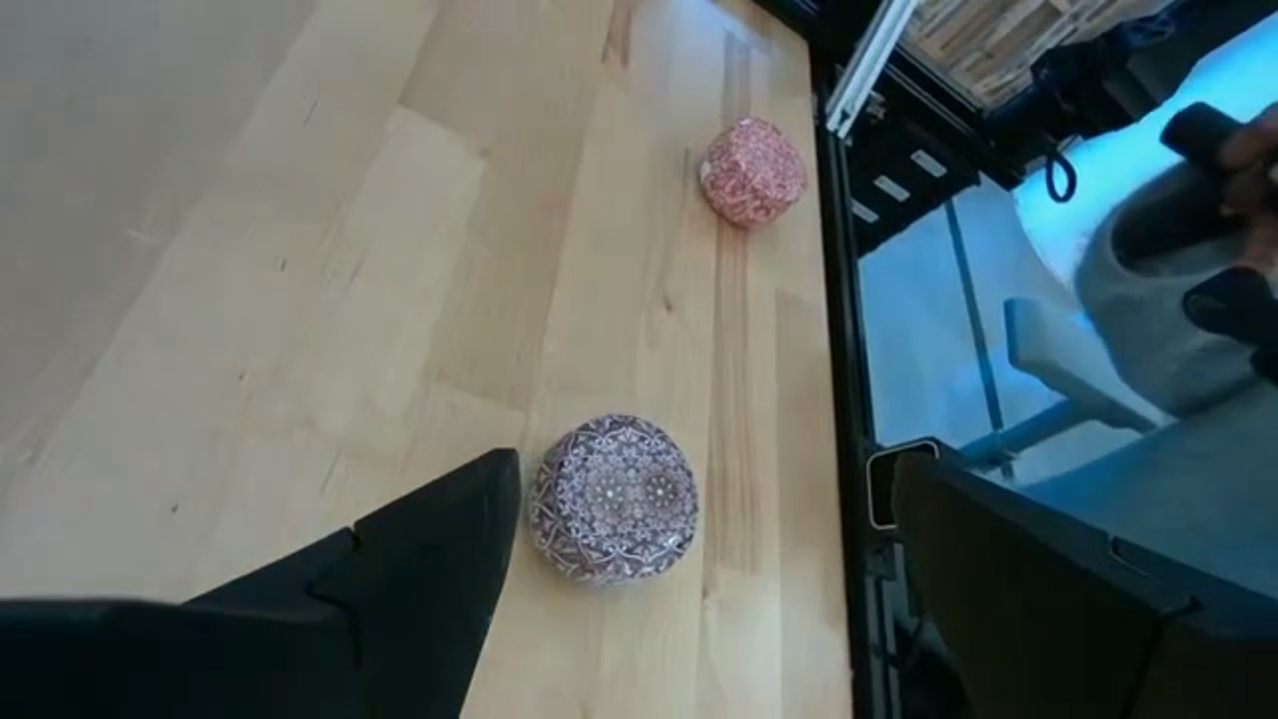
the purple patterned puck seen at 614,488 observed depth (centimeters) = 24.1
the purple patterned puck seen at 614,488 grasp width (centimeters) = 6.6
